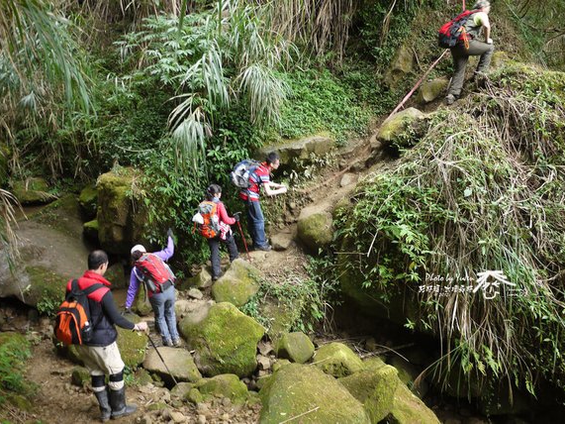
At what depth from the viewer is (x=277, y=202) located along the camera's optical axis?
659 centimetres

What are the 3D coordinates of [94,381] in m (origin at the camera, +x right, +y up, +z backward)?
(-1.60, -1.44, -3.71)

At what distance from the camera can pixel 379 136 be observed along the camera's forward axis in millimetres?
6519

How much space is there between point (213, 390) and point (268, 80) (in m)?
4.03

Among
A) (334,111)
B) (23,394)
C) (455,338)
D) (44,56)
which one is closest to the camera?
(44,56)

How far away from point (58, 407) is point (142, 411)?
82 cm

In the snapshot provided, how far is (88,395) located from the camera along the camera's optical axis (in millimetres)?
4239

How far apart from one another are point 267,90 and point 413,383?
14.0 ft

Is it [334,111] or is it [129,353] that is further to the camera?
[334,111]

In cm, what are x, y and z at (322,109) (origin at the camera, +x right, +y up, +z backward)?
(65, 168, -720)

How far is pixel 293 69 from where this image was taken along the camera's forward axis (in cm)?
759

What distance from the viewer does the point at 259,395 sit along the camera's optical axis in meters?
4.20

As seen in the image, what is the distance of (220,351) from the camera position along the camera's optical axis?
4.75 meters

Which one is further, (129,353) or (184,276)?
(184,276)

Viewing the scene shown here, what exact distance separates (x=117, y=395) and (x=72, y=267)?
2.96 m

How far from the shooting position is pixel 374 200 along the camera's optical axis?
5.35 metres

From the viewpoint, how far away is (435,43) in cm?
781

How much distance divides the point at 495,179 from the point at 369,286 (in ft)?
6.50

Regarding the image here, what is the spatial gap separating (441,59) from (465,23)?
52.5 inches

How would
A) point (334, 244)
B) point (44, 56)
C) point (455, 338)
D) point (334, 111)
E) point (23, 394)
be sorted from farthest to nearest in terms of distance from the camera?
point (334, 111) > point (334, 244) > point (455, 338) > point (23, 394) > point (44, 56)

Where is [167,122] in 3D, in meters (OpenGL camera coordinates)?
(-1.59, 1.24, -6.07)

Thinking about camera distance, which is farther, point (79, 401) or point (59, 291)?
point (59, 291)

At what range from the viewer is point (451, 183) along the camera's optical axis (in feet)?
17.0
